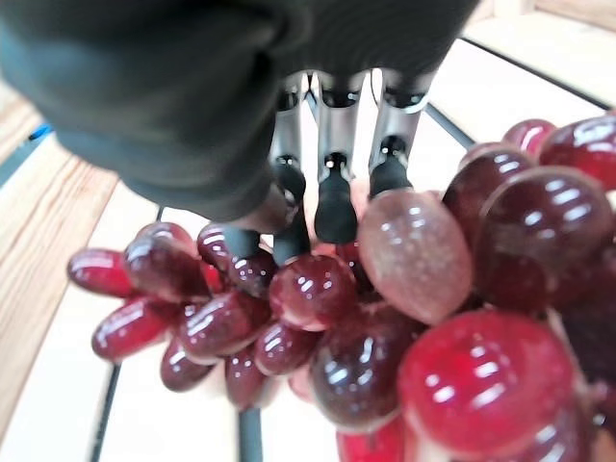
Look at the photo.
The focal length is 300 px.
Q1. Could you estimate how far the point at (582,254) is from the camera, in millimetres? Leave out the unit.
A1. 66

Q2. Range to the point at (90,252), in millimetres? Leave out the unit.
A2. 126

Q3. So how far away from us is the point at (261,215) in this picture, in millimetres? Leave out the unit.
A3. 86

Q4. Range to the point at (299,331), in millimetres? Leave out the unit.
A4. 93

